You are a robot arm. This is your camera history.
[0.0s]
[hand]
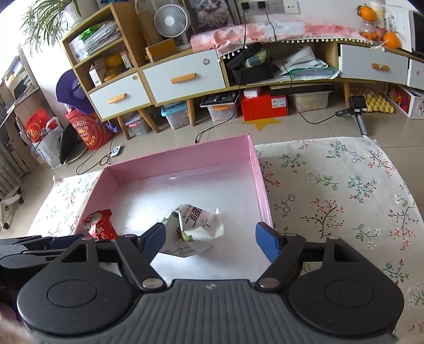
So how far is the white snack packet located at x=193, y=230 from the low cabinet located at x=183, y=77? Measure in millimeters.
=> 840
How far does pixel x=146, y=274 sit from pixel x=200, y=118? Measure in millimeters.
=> 1080
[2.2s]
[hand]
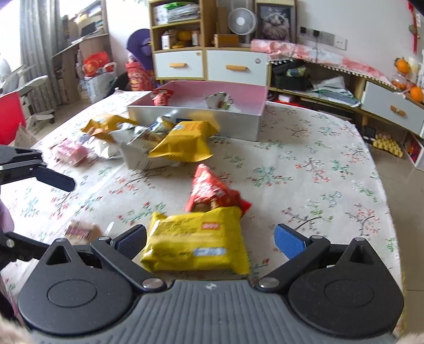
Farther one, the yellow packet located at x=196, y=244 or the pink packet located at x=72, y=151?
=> pink packet
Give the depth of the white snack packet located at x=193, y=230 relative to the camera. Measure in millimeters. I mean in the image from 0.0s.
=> 157
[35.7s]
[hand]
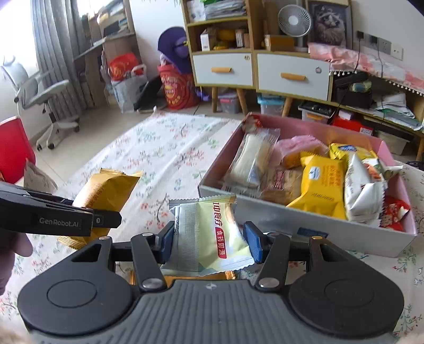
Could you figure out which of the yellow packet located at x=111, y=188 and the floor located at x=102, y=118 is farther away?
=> floor
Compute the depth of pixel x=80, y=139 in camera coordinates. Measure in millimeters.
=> 1348
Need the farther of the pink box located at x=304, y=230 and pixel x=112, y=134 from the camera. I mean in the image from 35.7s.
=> pixel x=112, y=134
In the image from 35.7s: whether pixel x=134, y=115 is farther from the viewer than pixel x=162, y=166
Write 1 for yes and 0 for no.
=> 1
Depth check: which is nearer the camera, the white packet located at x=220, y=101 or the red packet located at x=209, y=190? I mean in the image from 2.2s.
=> red packet
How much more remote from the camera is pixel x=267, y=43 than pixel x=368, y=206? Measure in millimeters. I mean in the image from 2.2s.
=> 669
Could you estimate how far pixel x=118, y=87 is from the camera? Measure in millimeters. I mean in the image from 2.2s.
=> 1470
